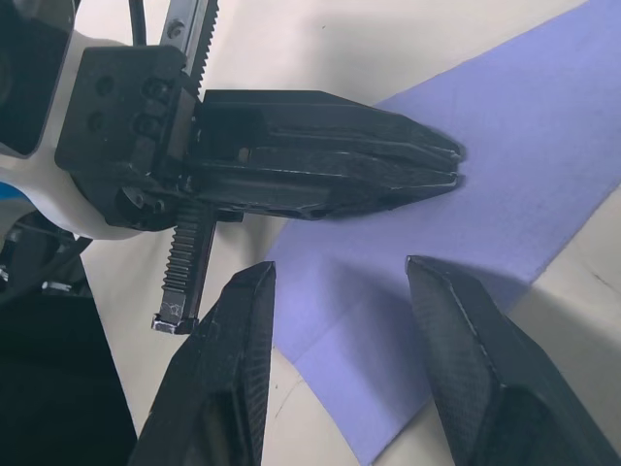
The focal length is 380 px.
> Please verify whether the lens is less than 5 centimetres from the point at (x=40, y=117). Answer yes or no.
no
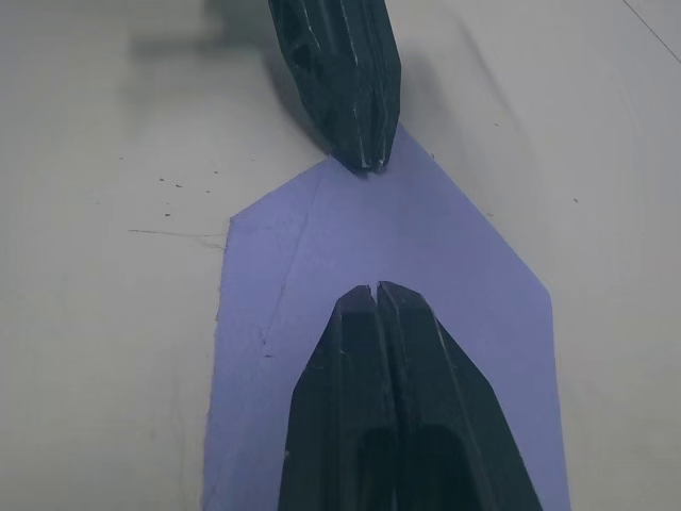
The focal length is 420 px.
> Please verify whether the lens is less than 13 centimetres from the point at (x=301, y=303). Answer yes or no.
yes
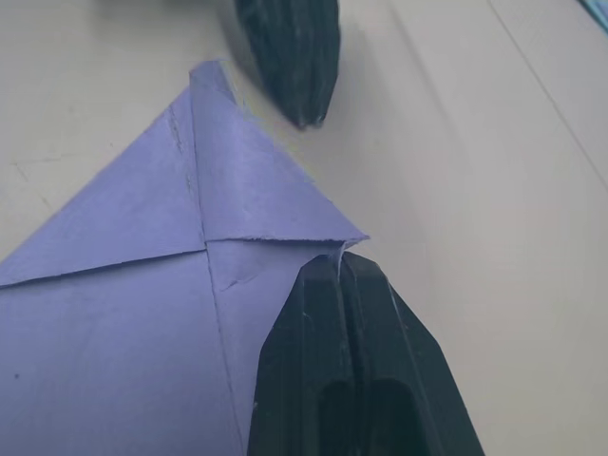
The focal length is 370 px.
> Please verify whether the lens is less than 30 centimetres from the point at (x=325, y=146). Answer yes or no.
yes
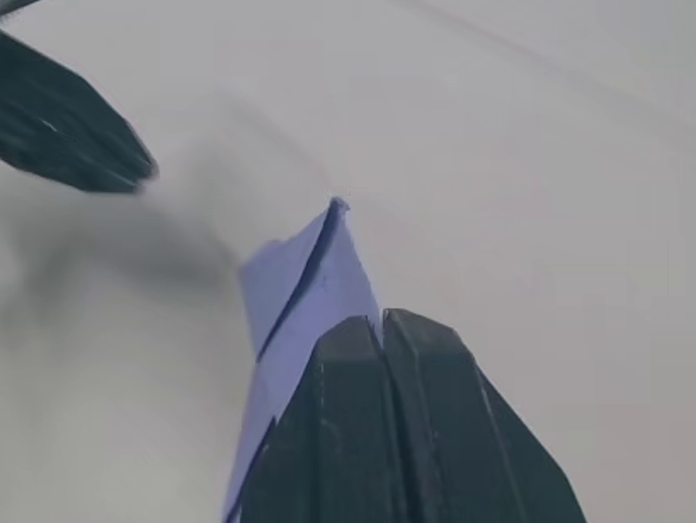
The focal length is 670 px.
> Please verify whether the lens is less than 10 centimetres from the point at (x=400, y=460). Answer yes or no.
yes
